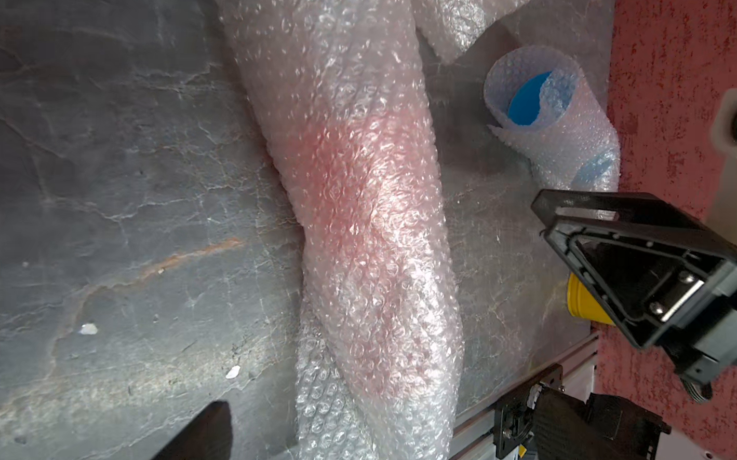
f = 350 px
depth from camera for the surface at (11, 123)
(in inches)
It's about 6.1 inches away.
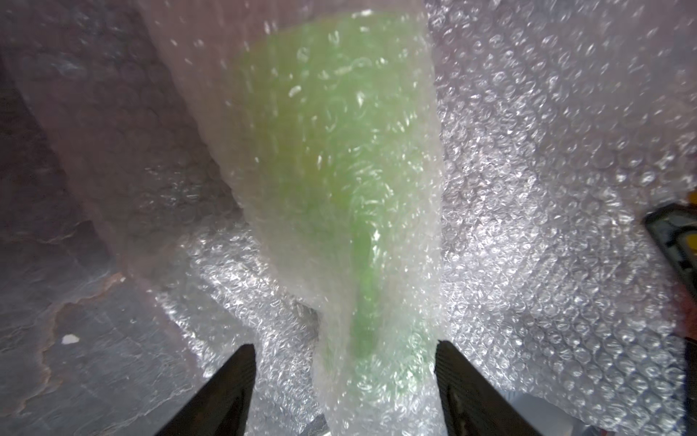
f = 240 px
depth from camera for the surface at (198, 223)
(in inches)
It's about 5.8 inches away.
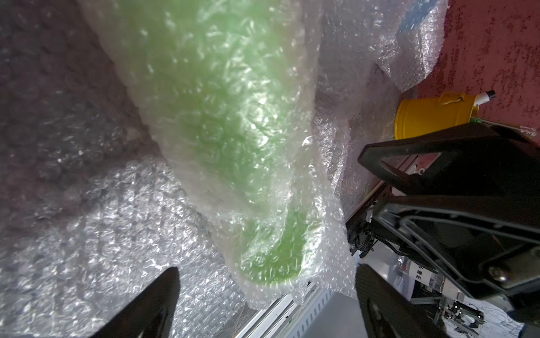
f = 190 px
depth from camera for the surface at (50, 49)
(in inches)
It's about 3.9 inches away.
